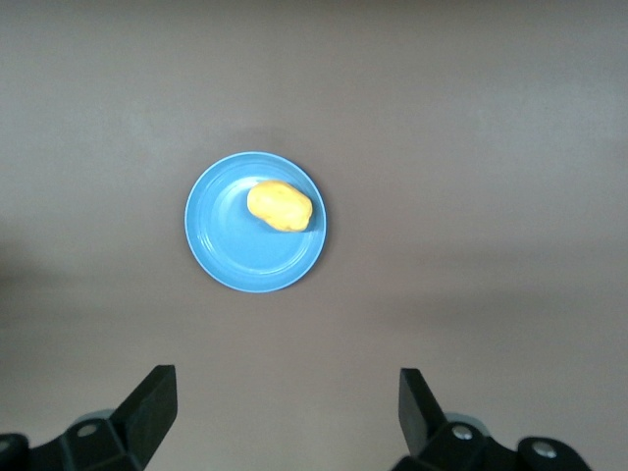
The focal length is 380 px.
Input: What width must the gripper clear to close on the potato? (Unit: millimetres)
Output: I'd estimate 59 millimeters.
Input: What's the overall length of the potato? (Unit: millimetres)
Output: I'd put the potato at 90 millimeters.
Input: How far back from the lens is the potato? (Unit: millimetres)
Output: Roughly 502 millimeters from the viewpoint.
